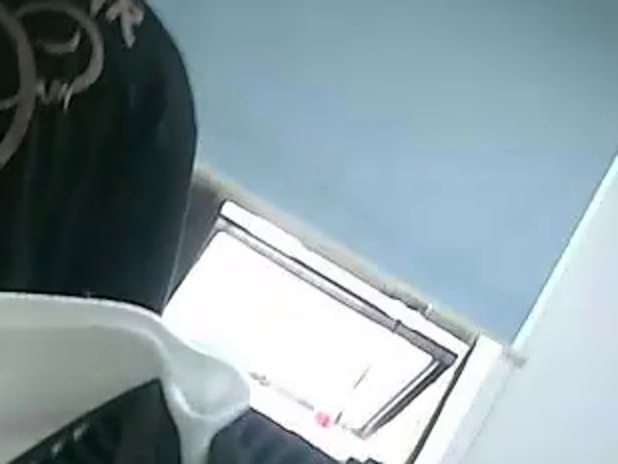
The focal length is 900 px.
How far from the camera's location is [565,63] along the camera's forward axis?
7.853 ft

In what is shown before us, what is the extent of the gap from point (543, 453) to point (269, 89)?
4.086ft

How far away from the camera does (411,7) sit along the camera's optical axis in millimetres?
2288

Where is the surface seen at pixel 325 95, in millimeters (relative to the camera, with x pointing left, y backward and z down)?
(-38, -2248, -337)

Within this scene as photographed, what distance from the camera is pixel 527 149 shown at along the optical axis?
238.1cm

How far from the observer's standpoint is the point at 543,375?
8.204 ft

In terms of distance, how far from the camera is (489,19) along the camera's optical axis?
233.9 cm

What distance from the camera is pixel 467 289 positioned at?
7.795 ft

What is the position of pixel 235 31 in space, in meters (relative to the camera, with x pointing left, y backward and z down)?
(0.179, -2.187, -0.482)

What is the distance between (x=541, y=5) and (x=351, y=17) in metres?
0.499

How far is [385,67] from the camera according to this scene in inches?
89.72

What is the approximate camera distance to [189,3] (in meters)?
2.157

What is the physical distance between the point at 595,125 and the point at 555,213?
0.813 ft

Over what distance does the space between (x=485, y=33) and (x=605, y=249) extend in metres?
0.678

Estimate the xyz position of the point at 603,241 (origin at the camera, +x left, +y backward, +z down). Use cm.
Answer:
(-79.1, -251.6, 2.7)

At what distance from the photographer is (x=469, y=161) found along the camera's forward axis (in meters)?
2.347
